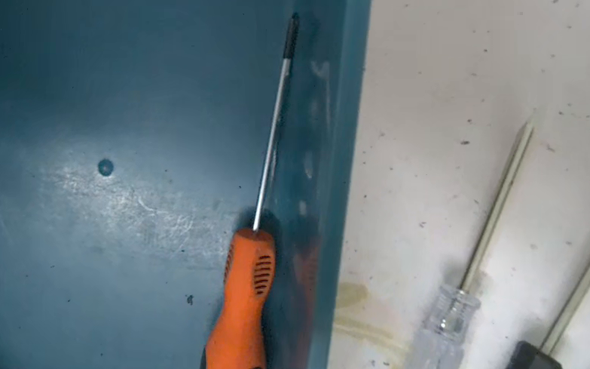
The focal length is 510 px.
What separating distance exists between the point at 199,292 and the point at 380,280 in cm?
7.5

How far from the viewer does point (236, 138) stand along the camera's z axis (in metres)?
0.19

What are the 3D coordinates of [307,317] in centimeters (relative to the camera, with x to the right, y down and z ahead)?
(0.2, 3.2, 13.4)

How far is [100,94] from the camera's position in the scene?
0.614 ft

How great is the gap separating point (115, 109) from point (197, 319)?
8.5 centimetres

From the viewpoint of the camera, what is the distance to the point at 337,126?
0.11 meters

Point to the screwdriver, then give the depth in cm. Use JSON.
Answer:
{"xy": [242, 327], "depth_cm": 18.8}

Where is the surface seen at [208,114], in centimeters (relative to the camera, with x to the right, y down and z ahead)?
(-3.4, -2.5, 19.0)

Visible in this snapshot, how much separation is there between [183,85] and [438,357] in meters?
0.14

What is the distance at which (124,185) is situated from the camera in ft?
0.64

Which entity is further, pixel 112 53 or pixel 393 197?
pixel 393 197

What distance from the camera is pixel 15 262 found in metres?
0.20

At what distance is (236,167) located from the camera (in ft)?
0.64

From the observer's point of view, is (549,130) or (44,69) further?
(549,130)

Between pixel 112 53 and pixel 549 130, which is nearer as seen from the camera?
pixel 112 53

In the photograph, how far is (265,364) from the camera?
0.629ft

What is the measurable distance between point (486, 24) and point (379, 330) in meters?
0.12

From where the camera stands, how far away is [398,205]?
21.6 centimetres
